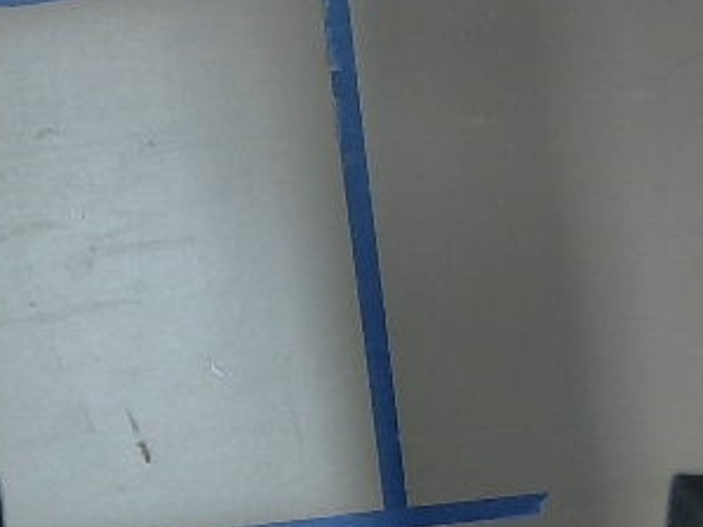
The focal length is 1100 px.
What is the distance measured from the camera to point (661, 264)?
1.474 feet

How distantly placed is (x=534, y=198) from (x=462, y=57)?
6.3 cm

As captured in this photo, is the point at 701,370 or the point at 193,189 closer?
the point at 193,189

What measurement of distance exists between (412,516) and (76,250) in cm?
18.0

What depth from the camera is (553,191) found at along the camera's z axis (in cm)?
43.9

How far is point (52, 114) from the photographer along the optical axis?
0.420 m

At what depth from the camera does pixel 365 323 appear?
449mm

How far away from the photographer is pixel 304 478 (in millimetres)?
465

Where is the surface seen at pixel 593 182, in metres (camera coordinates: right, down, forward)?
(0.094, -0.032, 0.439)

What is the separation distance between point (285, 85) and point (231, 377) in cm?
12.2

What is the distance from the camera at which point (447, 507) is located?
1.549 feet

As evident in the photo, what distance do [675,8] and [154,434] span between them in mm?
266

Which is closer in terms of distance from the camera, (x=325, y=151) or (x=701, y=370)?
(x=325, y=151)

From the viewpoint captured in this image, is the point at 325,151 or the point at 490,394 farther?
the point at 490,394

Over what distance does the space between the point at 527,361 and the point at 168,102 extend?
7.03 inches

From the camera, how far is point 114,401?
1.483ft

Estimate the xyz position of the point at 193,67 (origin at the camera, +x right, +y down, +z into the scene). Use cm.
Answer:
(-6.1, -7.6, 41.8)

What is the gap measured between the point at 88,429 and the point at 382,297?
0.134 metres

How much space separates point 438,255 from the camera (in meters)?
0.443

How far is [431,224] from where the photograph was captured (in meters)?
0.440

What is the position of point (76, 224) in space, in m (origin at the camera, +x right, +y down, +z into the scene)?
(-0.110, -0.015, 0.432)
